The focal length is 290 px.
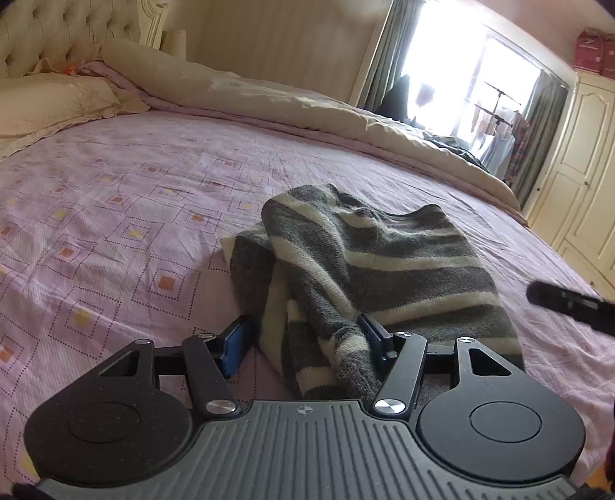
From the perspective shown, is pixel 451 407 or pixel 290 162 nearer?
pixel 451 407

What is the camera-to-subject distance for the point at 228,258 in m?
0.182

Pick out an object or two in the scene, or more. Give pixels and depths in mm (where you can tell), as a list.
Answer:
- cream wardrobe (580, 165)
- window (461, 77)
- pink sheet (115, 200): 208 mm
- striped garment (384, 269): 177 mm

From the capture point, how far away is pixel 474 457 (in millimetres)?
39

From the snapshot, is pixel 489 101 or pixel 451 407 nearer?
pixel 451 407

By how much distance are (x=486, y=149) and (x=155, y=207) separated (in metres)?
2.441

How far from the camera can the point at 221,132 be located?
53.1 cm

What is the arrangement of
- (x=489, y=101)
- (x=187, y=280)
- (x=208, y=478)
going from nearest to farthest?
(x=208, y=478) → (x=187, y=280) → (x=489, y=101)

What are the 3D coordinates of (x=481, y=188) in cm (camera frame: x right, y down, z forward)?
(68.3, -26.4, 92.5)

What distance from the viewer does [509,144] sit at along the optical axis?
178.8 centimetres

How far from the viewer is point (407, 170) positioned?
0.774 m

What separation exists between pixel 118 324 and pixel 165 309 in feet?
0.094

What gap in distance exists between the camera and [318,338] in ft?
0.403

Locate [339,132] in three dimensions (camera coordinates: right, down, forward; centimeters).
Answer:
(10.2, -36.2, 77.7)

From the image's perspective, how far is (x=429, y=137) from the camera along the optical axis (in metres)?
1.187

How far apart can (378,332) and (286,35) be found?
2453 millimetres

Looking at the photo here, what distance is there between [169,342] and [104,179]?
0.215m

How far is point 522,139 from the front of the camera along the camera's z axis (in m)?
1.875
